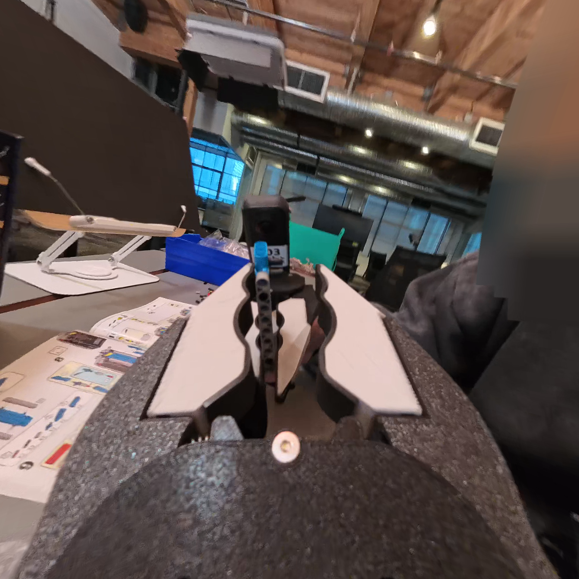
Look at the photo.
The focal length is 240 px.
Between pixel (x=391, y=375) and pixel (x=179, y=144), the one lying at greater depth is pixel (x=179, y=144).
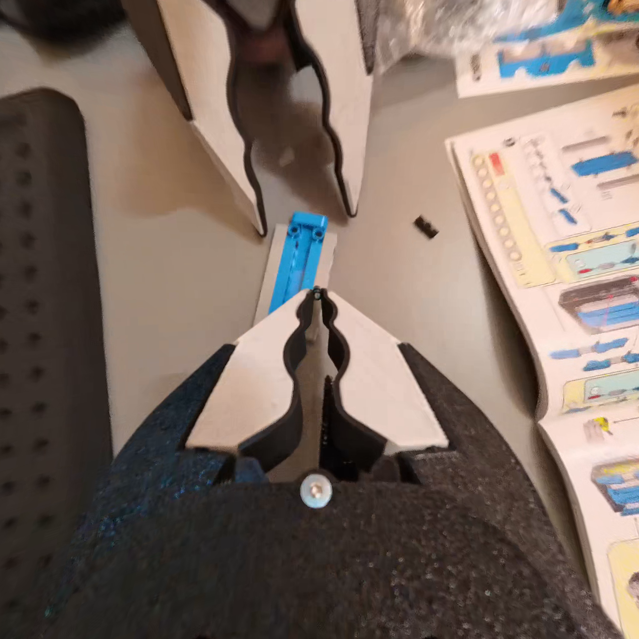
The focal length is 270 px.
Between pixel (x=548, y=207) and pixel (x=115, y=219), the one lying at greater depth is pixel (x=115, y=219).
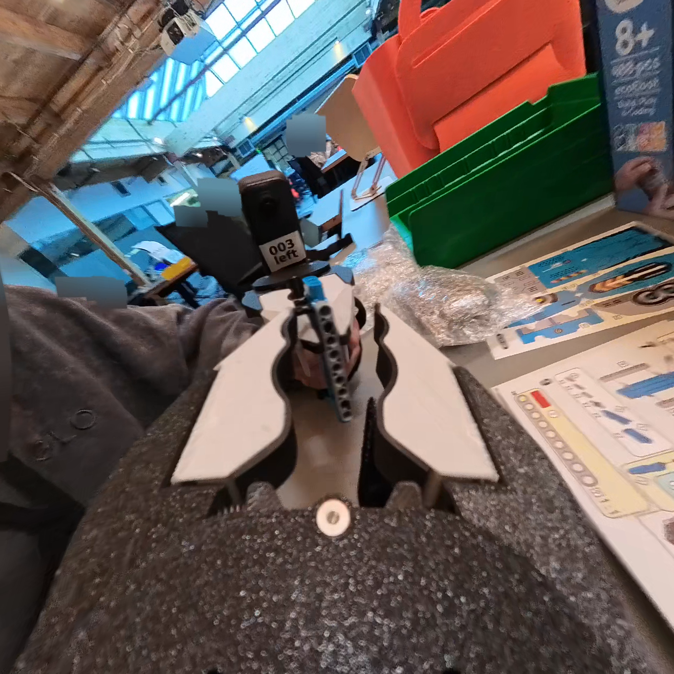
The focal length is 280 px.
Between the green plastic bin near (x=492, y=204) and the orange foam case near (x=456, y=84), the one lying at greater depth is the orange foam case.
